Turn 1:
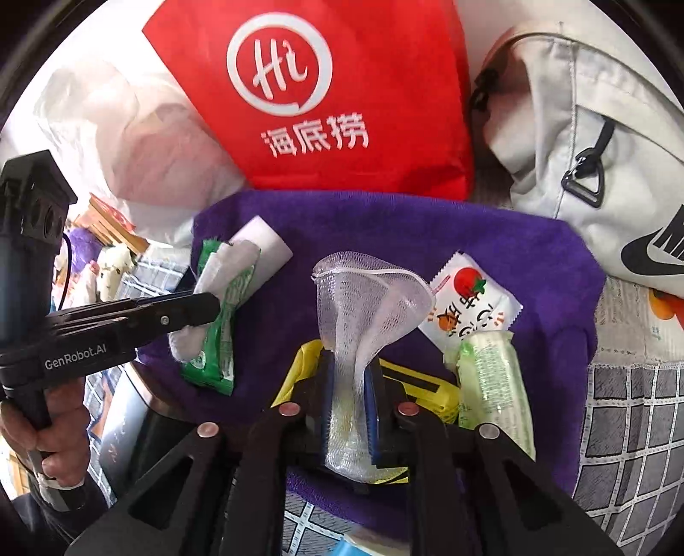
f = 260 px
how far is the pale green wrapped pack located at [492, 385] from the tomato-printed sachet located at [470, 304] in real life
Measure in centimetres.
approx. 7.5 cm

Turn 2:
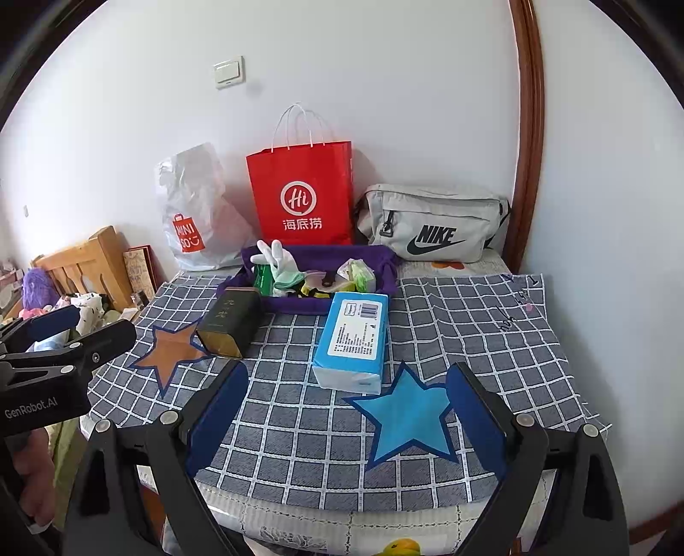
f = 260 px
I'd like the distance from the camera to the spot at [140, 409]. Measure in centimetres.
approx. 30.8 cm

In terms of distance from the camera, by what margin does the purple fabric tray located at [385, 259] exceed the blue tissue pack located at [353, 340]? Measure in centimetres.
approx. 20.7 cm

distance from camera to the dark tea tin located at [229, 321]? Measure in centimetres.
approx. 39.2 cm

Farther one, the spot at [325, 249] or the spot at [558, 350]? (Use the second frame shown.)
the spot at [325, 249]

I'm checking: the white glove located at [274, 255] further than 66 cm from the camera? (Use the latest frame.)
no

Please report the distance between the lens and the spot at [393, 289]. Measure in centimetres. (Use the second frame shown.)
approx. 49.1 cm

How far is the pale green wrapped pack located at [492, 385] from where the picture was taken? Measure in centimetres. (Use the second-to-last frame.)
approx. 9.2 cm

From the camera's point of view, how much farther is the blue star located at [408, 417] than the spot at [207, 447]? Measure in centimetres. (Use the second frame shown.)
approx. 24.3 cm

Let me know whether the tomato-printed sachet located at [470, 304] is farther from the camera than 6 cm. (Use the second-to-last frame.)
yes

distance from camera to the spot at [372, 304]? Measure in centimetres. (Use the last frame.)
approx. 41.4 cm

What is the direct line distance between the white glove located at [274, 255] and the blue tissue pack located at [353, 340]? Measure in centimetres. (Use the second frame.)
approx. 26.5 cm

